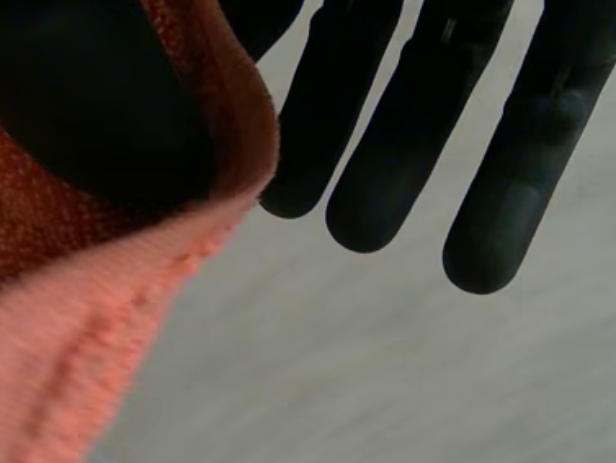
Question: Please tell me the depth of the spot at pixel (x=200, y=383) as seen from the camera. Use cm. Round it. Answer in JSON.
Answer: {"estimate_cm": 54}

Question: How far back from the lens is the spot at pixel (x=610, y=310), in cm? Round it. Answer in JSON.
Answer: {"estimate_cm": 57}

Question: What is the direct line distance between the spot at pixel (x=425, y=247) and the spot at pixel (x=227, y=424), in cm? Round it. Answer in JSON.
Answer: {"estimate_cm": 23}

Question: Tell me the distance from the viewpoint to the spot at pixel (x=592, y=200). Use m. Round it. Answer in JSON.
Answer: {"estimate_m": 0.57}

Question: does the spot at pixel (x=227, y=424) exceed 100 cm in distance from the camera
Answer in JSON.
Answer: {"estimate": false}

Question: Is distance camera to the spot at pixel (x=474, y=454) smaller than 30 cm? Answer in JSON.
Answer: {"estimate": false}

